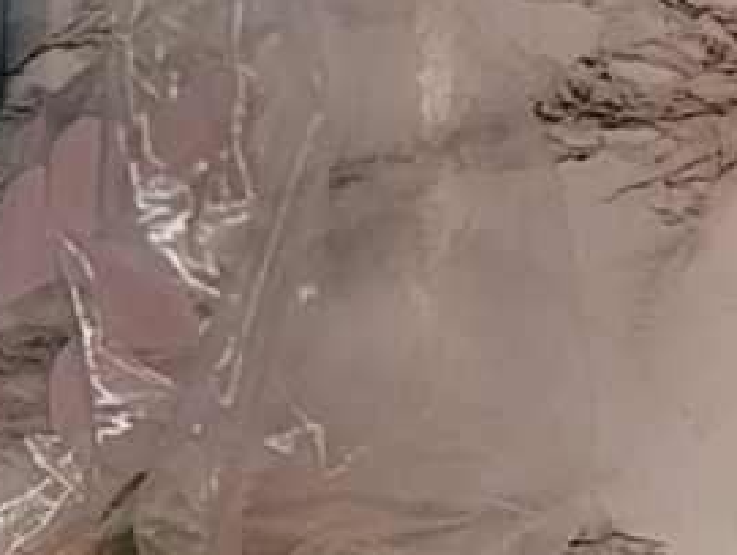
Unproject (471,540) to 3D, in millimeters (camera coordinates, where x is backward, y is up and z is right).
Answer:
(-242, -69, 28)

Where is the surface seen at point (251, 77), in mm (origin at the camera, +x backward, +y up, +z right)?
(-262, 57, -33)

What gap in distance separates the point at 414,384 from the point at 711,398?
80mm

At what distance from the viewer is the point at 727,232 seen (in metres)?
0.243

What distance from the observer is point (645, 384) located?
24.2 cm

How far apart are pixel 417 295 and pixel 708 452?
90 millimetres

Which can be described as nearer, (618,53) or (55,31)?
(618,53)

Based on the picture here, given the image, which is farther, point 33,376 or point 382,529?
point 33,376

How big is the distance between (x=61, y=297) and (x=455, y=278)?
0.115 m

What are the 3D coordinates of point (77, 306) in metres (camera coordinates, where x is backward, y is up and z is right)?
(-0.258, -0.009, -0.082)

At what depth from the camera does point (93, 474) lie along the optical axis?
0.258m

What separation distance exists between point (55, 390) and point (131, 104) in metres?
0.088

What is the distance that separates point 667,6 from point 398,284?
109mm

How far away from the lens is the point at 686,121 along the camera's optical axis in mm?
247

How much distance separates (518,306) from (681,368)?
0.048 metres

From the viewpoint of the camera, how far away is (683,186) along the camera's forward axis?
24.5cm

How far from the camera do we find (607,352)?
0.802ft

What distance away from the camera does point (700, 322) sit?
0.793ft

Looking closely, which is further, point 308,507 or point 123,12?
point 123,12

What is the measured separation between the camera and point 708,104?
9.71 inches

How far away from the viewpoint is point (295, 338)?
0.252m
